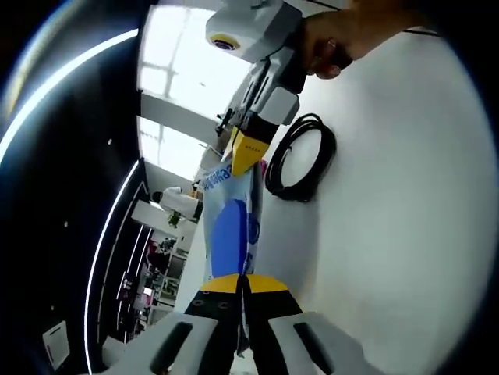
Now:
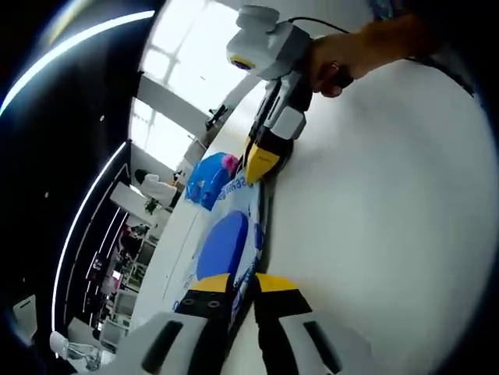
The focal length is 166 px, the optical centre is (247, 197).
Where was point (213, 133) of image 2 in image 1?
[225, 137]
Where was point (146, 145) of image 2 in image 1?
[159, 161]
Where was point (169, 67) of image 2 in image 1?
[167, 80]
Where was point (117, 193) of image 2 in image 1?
[138, 211]
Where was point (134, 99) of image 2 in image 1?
[139, 118]
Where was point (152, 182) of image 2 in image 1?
[172, 195]
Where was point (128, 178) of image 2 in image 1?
[147, 195]
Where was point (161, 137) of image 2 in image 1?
[173, 151]
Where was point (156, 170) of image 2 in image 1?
[174, 183]
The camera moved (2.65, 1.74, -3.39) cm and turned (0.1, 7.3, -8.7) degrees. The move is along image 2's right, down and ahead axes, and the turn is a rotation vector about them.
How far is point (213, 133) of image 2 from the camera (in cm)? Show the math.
In image 1: (225, 137)
Lens distortion: too large to triangulate
Depth ~ 235.7 cm
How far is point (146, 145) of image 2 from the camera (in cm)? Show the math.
In image 1: (159, 161)
Lens distortion: too large to triangulate
Depth ~ 360.0 cm
